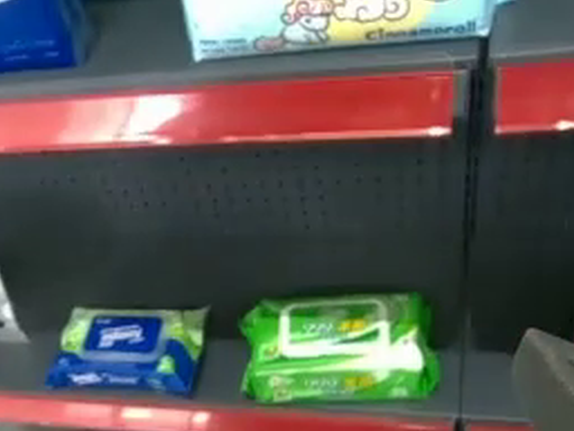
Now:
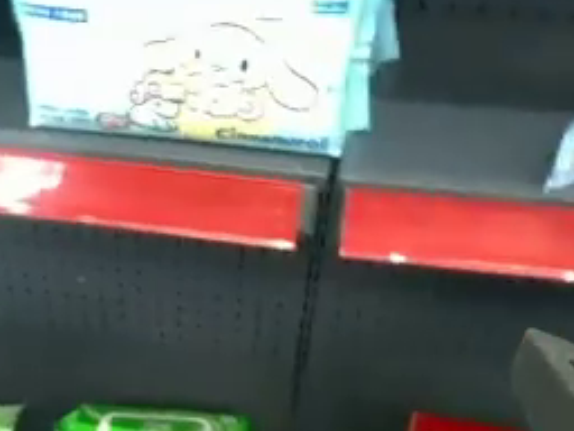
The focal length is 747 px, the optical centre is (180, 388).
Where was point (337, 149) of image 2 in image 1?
[485, 28]
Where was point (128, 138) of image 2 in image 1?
[283, 55]
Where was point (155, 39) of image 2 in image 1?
out of view
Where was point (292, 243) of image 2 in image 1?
[447, 128]
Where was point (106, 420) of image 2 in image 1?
[286, 313]
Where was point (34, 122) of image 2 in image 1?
[197, 57]
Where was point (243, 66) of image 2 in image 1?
out of view
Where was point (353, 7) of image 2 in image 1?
out of view
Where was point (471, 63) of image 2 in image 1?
out of view
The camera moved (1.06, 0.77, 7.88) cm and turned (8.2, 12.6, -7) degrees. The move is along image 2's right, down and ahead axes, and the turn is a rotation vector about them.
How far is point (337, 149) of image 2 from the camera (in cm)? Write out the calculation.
Match in image 1: (485, 28)
Lens distortion: small
Without the rotation = (485, 28) rotated by (-8.2, -12.6, 7) degrees = (326, 195)
Shift in y = 195 - 149 = 46 px
Pixels from centre = 195 - 388 = -193 px
Depth = (focal length · move down - pixels from centre · move ahead) / shift = (747 · 0.77 - (-193) · 7.88) / 46 = (575.19 - (-1520.84)) / 46 = 2096.03 / 46 = 45.6 cm
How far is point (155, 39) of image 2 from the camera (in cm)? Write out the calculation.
Match in image 1: out of view, so can't triangulate
Depth ≈ 43.0 cm
